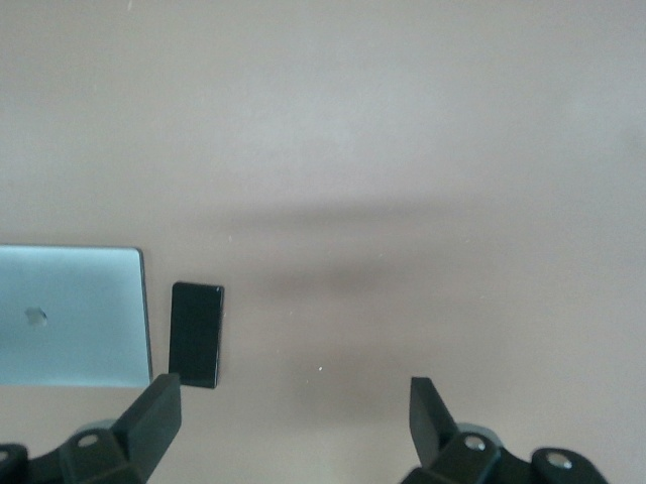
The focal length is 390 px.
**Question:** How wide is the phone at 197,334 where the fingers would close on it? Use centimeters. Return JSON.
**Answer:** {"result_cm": 7.5}

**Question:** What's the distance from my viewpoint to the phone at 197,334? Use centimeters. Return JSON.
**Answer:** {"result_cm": 56.6}

